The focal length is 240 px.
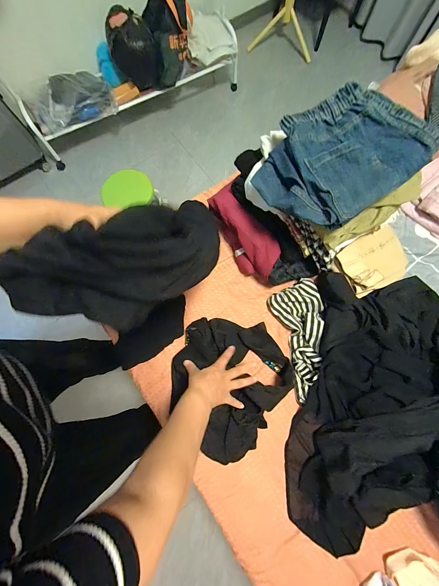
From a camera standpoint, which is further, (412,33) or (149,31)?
(412,33)

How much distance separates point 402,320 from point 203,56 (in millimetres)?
1642

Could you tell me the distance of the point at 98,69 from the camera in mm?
1396

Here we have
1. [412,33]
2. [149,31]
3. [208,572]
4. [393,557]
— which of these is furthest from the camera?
[412,33]

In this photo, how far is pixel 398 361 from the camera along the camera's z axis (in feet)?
1.96

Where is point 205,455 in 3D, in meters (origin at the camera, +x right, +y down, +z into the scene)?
(-0.034, 0.407, 0.612)

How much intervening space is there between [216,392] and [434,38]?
137.6 cm

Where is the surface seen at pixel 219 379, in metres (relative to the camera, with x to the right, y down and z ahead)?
(0.000, 0.183, 0.518)

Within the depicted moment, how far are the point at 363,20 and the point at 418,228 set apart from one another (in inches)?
73.07

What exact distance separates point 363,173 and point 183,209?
0.46 m

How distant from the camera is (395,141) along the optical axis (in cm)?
50.9

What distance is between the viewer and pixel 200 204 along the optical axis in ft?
2.38

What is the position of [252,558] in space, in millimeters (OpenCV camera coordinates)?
(77, 616, 567)

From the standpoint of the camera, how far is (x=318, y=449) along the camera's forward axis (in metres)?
0.60

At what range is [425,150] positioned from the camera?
49.6cm

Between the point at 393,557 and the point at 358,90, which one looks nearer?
the point at 358,90

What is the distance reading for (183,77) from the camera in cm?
139.6

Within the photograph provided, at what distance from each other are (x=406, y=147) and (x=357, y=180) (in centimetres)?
12.2

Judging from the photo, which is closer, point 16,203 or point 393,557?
point 16,203

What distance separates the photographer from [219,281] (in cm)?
74.2

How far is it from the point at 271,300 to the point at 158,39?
4.976ft

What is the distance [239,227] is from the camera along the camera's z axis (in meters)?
0.68

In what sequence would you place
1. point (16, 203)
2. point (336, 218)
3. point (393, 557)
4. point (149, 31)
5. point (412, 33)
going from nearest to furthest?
point (16, 203) < point (336, 218) < point (393, 557) < point (149, 31) < point (412, 33)
